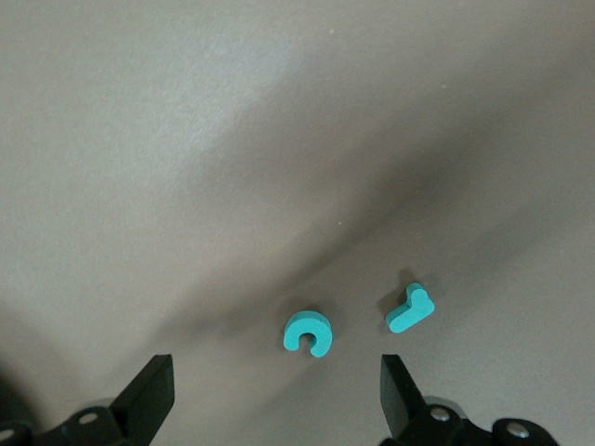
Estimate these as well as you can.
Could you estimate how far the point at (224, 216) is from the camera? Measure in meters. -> 0.173 m or so.
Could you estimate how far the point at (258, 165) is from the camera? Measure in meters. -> 0.168 m or so.
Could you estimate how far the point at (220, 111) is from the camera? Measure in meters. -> 0.161 m or so.
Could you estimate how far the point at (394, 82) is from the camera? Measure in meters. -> 0.160 m or so.
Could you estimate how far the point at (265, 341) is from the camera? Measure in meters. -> 0.192 m or so.
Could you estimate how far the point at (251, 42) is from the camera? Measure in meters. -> 0.154 m or so.
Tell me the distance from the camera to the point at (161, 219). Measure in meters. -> Approximately 0.173 m.
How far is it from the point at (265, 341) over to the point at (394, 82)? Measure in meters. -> 0.143 m or so.
